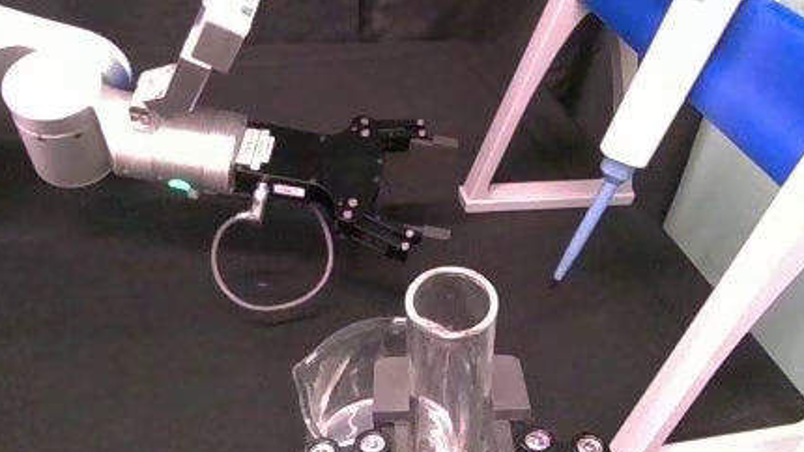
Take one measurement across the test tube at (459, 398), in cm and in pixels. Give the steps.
Real span ≈ 1.6 cm
Edges: (410, 398), (490, 398)
Span in the image = 490 − 410 = 80 px
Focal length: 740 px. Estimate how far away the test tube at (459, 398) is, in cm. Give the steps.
Depth = focal length × real span / span in the image = 740 × 1.6 / 80 = 14.8 cm
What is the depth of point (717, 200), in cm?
102.0
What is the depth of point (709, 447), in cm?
45.5
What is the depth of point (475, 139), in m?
0.768
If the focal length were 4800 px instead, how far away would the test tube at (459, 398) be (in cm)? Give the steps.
Depth = focal length × real span / span in the image = 4800 × 1.6 / 80 = 96.0 cm
